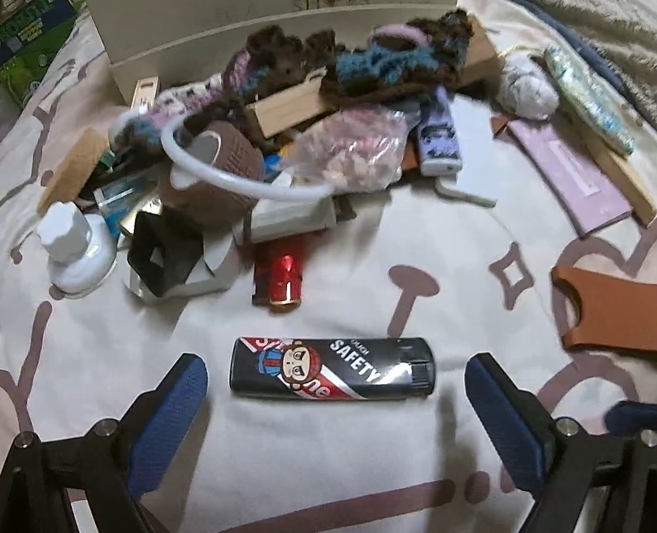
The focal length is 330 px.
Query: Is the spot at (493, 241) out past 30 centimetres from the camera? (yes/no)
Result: no
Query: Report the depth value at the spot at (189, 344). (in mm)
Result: 138 millimetres
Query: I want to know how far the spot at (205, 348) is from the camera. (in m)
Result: 0.137 metres
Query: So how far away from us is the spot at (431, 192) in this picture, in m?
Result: 0.172 metres
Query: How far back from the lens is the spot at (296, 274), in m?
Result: 0.149 metres
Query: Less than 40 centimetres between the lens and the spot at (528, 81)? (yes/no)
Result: yes
